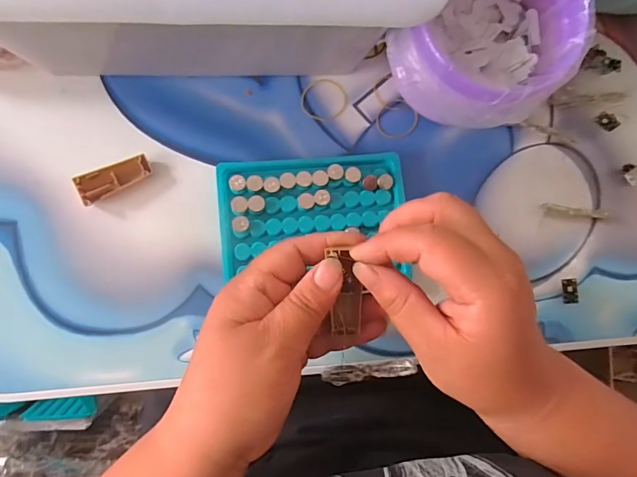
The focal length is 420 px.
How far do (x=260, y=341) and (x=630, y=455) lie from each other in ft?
0.64

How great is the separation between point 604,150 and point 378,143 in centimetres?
18.8

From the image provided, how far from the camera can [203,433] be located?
18.9cm

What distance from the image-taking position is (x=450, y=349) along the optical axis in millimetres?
199

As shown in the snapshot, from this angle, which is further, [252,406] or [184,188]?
[184,188]

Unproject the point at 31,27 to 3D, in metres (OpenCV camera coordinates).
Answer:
(-0.180, -0.132, 0.265)

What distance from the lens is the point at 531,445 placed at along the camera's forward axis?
0.22 metres

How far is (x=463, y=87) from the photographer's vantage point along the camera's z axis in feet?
0.81

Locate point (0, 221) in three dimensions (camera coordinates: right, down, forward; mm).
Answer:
(-216, -12, 288)

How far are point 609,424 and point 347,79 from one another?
10.77 inches

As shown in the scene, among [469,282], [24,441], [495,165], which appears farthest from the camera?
[24,441]

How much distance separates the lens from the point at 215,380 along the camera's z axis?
0.640 ft

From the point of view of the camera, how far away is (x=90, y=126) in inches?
11.81

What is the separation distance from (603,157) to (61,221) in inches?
16.40

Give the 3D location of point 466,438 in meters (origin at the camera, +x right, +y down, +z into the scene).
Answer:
(0.086, 0.116, 0.246)

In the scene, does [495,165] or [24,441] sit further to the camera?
[24,441]

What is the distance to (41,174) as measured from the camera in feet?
0.96

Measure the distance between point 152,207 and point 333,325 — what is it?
0.519 feet

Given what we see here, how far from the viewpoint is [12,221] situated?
0.946 ft

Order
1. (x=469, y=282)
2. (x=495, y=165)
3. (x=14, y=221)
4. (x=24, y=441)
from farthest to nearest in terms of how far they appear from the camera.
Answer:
(x=24, y=441), (x=495, y=165), (x=14, y=221), (x=469, y=282)

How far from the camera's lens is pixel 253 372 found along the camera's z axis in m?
0.19

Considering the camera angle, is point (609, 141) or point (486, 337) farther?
point (609, 141)

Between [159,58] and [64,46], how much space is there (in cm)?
5.9
